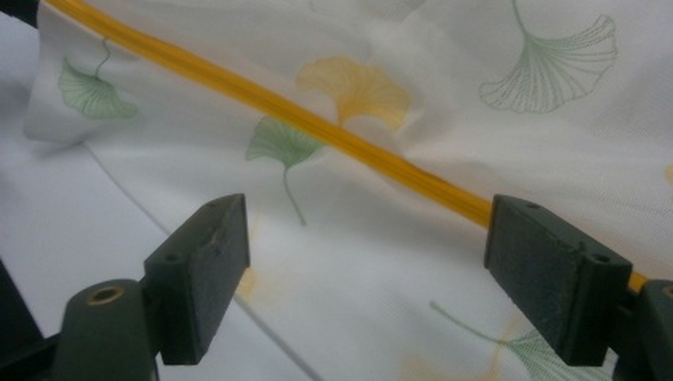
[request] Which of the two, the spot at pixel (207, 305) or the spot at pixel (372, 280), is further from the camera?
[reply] the spot at pixel (372, 280)
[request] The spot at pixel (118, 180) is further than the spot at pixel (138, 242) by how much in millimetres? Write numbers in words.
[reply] thirty-one millimetres
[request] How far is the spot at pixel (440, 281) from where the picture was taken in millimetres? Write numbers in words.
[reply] one hundred thirty-seven millimetres
